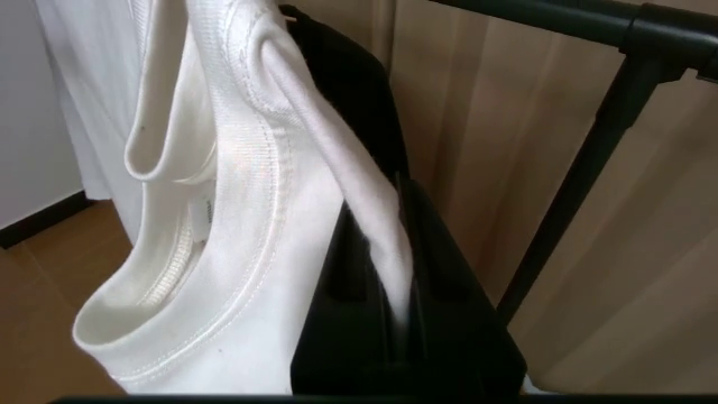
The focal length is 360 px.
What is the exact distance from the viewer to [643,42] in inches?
7.75

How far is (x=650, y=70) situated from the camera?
0.665ft

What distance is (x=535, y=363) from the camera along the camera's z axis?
1080 millimetres

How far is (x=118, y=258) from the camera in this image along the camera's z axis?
4.518ft

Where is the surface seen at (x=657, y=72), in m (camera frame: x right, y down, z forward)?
(0.169, -0.072, 0.202)

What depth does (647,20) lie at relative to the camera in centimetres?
19.3

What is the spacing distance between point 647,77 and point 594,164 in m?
0.064

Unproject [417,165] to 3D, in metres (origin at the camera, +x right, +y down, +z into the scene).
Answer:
(0.152, -0.087, 0.909)

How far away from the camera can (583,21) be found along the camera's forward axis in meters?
0.211

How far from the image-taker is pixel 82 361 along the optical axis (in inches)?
43.55

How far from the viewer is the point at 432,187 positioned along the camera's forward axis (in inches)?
36.34

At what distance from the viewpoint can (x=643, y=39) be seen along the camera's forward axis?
0.196 metres

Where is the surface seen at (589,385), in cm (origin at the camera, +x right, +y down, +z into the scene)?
(64.2, 51.3, 99.3)
